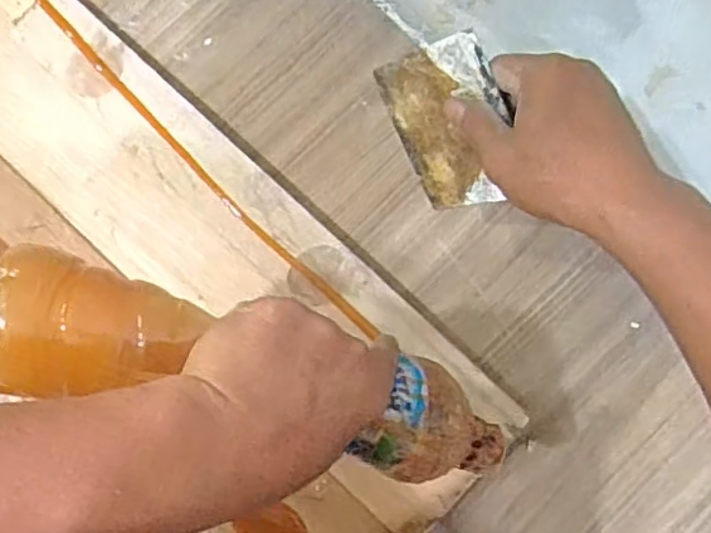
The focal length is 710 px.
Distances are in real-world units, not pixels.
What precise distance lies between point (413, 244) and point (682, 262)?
309 mm

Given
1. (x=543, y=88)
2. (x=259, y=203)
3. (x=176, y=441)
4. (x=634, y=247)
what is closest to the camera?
(x=176, y=441)

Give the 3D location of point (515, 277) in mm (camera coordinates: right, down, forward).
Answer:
(134, 9, 596)

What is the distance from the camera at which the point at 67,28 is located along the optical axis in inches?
23.77

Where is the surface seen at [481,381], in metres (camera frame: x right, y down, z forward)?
(0.100, 0.091, 0.563)

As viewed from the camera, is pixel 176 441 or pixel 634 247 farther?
pixel 634 247

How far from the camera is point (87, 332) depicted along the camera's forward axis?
12.89 inches

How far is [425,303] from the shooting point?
0.60m

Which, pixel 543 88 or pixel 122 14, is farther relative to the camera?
pixel 122 14

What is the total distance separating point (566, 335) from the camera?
0.59 meters

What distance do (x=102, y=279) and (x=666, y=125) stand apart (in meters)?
0.35

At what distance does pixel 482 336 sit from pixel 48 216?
0.38 meters

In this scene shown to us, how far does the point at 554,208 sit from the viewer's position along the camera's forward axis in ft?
1.23

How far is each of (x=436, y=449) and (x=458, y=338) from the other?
21.0cm

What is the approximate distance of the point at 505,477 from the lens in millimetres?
577

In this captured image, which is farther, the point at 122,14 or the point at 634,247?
the point at 122,14

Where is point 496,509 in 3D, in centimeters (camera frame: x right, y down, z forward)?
(11.4, 19.7, 57.3)

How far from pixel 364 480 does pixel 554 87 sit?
335mm

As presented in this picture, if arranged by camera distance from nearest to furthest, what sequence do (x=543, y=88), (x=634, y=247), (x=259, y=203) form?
1. (x=634, y=247)
2. (x=543, y=88)
3. (x=259, y=203)

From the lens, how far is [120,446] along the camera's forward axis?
0.27 metres

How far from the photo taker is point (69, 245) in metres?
0.59

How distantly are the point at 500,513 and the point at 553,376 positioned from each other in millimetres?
119

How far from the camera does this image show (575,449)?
0.58 m
